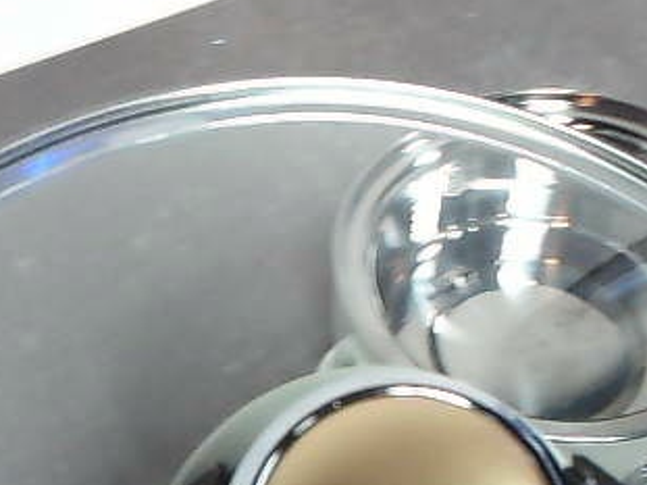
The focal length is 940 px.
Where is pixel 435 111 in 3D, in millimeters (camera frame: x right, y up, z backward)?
(25, 30, -214)

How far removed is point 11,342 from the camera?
595 mm

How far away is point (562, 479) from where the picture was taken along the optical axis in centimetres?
11.7

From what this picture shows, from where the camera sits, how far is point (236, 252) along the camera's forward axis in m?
0.545

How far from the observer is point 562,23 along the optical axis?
0.816 m

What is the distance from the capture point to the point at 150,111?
0.202 m

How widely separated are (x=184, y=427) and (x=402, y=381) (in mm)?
475

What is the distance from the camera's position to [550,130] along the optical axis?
8.37 inches

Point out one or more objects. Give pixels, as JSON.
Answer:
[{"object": "open pot", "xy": [552, 290]}]

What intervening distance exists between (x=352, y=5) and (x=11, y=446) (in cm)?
48.1

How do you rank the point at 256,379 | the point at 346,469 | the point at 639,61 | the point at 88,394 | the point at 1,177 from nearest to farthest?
the point at 346,469 → the point at 1,177 → the point at 256,379 → the point at 88,394 → the point at 639,61

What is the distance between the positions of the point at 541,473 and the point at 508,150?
0.388 ft

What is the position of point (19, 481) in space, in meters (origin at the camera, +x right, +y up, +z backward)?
(-0.176, -0.139, -0.559)

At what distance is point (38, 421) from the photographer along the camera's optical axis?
57.6 centimetres

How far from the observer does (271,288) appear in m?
0.559

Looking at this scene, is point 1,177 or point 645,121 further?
point 645,121

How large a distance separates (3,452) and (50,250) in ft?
0.410

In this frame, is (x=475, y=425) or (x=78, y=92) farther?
(x=78, y=92)
